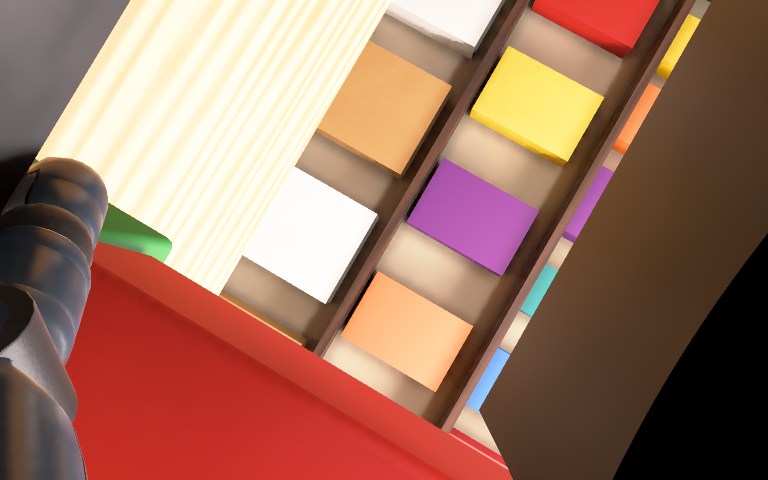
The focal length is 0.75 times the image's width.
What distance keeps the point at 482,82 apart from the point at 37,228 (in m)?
2.170

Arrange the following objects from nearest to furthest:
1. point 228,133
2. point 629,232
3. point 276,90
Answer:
point 629,232
point 228,133
point 276,90

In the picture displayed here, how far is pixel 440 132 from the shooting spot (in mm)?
2160

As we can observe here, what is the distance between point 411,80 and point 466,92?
0.654 feet

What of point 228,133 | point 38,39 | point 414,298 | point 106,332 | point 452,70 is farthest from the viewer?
point 452,70

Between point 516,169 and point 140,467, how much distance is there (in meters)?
2.077

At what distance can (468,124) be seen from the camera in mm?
2157

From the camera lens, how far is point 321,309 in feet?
7.025

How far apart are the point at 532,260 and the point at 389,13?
3.459ft

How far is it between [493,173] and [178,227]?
1.676m

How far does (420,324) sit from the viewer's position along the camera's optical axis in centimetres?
202.1

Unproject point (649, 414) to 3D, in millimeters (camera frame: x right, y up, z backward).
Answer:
(17, -11, -38)

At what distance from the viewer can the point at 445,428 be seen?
1.947m

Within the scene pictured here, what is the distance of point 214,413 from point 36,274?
8.3 cm

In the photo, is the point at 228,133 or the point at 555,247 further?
the point at 555,247

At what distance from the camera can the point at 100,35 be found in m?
0.123

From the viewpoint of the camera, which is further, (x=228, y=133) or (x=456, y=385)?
(x=456, y=385)

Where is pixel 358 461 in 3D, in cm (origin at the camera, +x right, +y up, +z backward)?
(-0.7, -6.1, -16.2)

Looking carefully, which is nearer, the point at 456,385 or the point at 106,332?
the point at 106,332

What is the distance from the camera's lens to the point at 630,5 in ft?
6.739

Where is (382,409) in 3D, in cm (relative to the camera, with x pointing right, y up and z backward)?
(-0.1, -6.2, -21.5)

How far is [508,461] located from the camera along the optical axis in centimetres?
2.7

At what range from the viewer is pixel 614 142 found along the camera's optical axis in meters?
1.978
